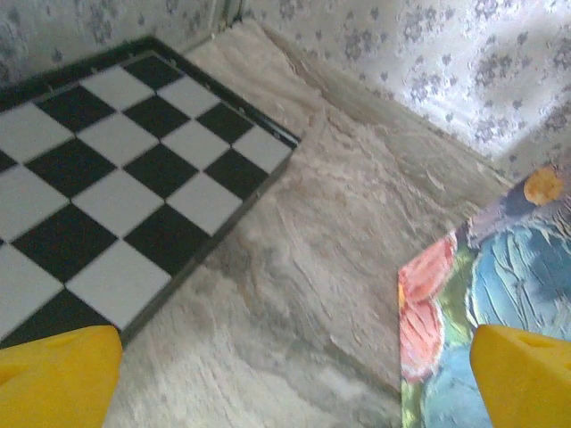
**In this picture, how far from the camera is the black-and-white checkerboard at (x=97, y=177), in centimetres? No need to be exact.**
About 23 cm.

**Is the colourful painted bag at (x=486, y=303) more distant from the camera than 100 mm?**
Yes.

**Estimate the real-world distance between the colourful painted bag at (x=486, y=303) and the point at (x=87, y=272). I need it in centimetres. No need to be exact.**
About 24 cm.

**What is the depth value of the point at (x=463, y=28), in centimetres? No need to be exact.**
About 45 cm.

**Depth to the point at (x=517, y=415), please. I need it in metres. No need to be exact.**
About 0.08 m.

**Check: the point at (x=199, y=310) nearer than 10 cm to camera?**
No.

